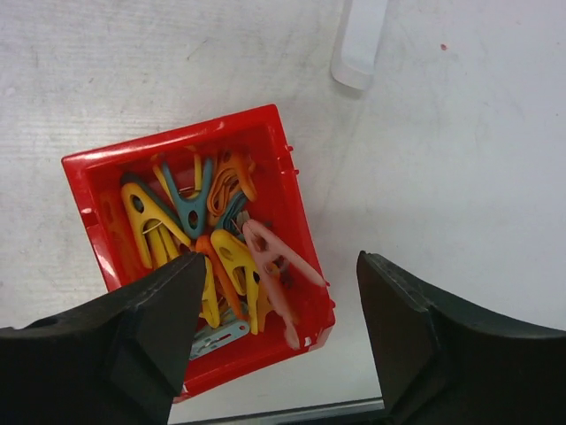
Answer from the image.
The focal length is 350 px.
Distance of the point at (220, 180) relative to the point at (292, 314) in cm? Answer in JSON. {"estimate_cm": 11}
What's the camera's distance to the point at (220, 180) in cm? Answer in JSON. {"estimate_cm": 24}
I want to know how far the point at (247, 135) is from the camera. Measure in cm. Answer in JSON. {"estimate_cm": 21}
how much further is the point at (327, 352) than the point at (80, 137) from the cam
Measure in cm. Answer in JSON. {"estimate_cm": 6}
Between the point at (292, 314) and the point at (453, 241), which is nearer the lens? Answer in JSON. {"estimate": "point at (292, 314)"}
